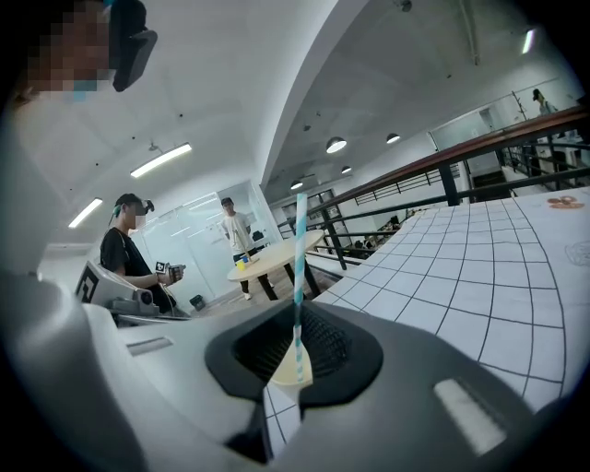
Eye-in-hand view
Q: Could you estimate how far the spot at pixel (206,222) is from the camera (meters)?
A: 2.668 m.
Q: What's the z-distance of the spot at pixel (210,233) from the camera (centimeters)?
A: 270.4 cm.
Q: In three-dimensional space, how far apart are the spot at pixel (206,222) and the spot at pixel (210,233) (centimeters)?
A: 25.9 cm.
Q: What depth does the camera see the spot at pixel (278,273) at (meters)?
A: 2.969 m.
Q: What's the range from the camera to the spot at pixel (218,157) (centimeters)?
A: 263.9 cm.
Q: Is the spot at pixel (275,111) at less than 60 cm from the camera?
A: No.
